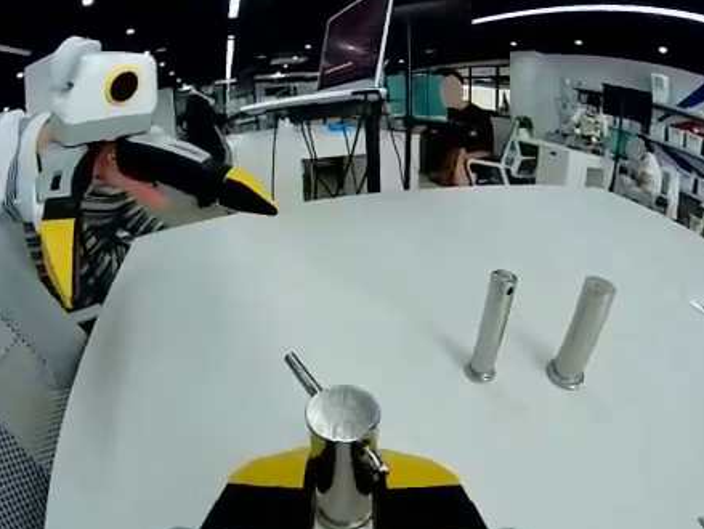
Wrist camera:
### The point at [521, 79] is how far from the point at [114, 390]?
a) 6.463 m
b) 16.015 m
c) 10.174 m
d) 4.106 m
a) 6.463 m

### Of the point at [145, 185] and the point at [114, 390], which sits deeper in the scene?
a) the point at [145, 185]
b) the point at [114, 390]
a) the point at [145, 185]

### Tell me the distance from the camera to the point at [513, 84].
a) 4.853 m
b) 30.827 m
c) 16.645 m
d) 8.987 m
a) 4.853 m

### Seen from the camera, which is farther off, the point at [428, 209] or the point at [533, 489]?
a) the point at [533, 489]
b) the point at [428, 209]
b) the point at [428, 209]

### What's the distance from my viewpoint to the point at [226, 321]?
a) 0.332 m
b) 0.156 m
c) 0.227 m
c) 0.227 m

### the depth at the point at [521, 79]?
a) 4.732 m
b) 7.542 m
a) 4.732 m

